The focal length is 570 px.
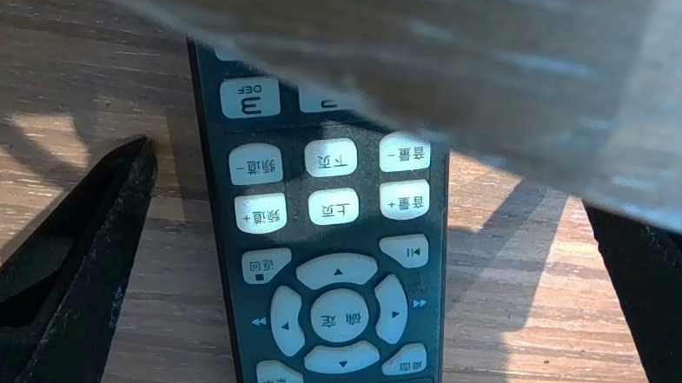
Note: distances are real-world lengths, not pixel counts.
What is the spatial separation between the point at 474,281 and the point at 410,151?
0.172 ft

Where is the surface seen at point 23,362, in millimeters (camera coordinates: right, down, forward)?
(-39, 21, 69)

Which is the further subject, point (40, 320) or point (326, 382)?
point (326, 382)

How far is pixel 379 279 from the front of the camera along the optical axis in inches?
4.79

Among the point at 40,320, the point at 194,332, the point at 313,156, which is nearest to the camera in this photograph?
the point at 40,320

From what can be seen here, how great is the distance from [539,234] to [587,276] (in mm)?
20

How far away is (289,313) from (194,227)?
32mm

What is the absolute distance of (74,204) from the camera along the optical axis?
96 millimetres

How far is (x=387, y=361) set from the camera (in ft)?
0.424

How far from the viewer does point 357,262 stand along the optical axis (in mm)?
119

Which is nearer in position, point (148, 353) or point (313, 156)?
point (313, 156)

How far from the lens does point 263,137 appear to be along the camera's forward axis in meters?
0.108

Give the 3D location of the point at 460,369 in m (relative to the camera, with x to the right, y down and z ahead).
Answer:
(0.033, 0.049, 0.157)

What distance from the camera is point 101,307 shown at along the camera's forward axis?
3.64 inches

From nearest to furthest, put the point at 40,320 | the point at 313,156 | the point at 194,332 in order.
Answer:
the point at 40,320 → the point at 313,156 → the point at 194,332

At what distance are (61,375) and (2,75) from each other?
0.071m

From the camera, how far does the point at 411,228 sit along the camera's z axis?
119mm

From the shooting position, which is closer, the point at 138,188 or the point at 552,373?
the point at 138,188

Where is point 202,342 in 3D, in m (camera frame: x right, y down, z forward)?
(-0.036, 0.039, 0.144)

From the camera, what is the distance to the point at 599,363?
16.2 centimetres

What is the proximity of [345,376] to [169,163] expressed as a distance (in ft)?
0.206

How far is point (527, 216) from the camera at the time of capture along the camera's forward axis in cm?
14.3
